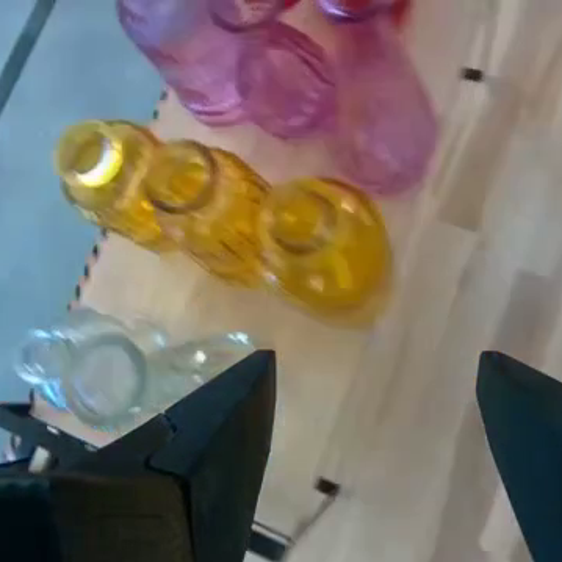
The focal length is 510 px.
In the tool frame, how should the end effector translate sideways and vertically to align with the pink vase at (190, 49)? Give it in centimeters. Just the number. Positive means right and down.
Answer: (-9.3, -8.3)
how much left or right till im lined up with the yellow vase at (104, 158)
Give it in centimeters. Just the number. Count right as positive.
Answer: -13.1
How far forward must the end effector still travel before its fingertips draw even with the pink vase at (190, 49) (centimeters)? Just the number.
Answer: 21.3
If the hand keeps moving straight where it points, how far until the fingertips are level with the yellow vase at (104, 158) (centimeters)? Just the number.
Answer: 16.8
